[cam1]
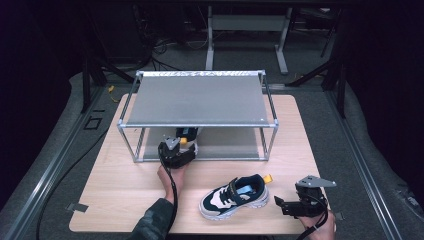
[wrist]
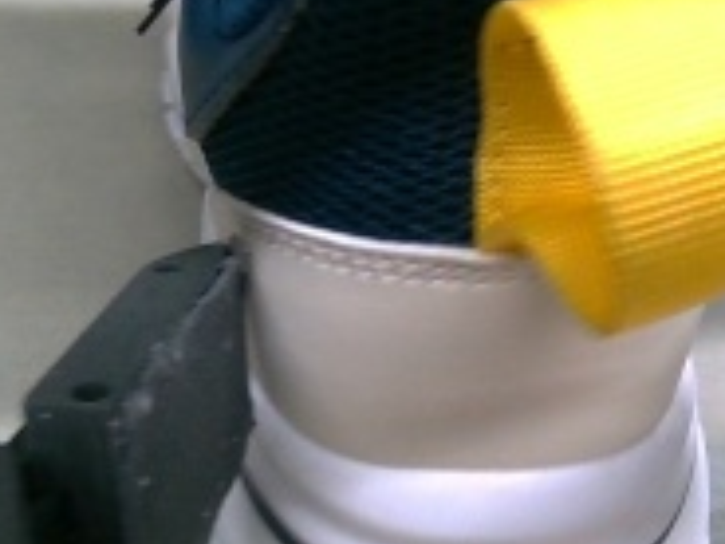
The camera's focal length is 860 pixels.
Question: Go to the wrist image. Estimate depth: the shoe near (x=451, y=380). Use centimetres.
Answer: 8.6 centimeters

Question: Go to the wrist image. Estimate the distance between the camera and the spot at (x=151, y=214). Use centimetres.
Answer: 18.2 centimeters

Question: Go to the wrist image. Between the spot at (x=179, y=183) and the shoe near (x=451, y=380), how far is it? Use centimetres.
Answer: 11.7 centimeters

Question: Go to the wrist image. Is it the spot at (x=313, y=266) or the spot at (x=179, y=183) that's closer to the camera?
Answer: the spot at (x=313, y=266)

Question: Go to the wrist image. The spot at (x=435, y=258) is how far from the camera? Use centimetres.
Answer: 8.1 centimeters

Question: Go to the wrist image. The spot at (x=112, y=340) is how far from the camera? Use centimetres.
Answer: 7.9 centimeters

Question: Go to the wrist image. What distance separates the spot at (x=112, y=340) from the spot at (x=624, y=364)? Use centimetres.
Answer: 5.0 centimeters

